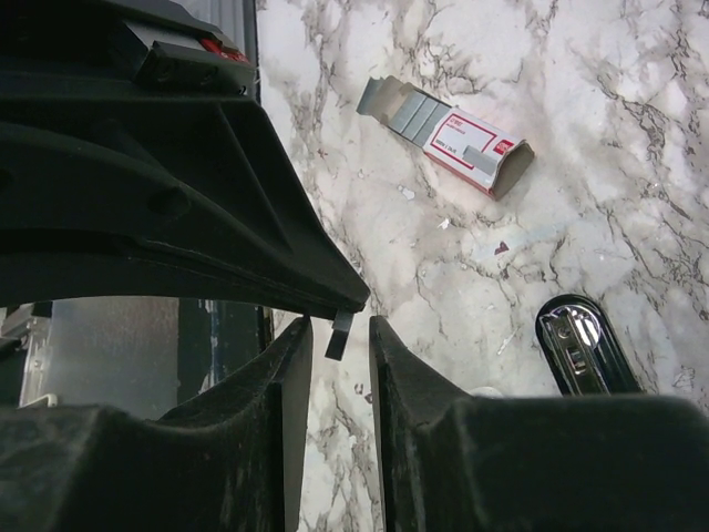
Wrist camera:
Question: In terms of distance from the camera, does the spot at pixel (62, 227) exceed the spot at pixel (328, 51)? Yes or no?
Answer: No

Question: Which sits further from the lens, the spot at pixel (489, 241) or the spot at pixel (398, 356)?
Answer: The spot at pixel (489, 241)

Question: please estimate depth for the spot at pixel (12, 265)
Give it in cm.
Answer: 8.5 centimeters

